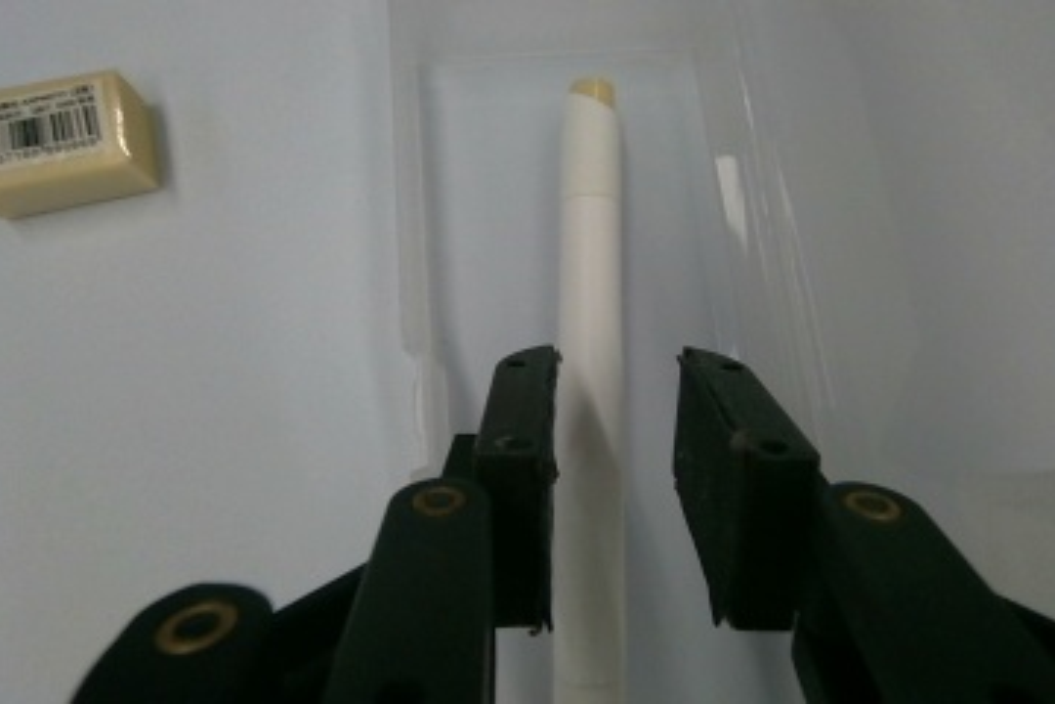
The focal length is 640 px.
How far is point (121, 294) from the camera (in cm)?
13.5
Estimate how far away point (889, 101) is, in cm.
15.5
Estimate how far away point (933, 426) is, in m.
0.137
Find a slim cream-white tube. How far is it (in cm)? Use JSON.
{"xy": [590, 447], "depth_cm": 10.6}
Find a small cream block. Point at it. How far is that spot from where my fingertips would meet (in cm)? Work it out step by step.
Where the fingertips would meet: at (603, 389), depth ≈ 11.2 cm
Small cream block: at (54, 151), depth ≈ 12.7 cm
Ahead = object depth − fingertip depth = 12.7 − 11.2 = 1.5 cm
Right of the fingertips ≈ -10.9 cm
Down from the fingertips ≈ -4.7 cm
Straight-line distance = √(ahead² + right² + down²) = √(1.5² + (-10.9)² + (-4.7)²) = 12.0 cm
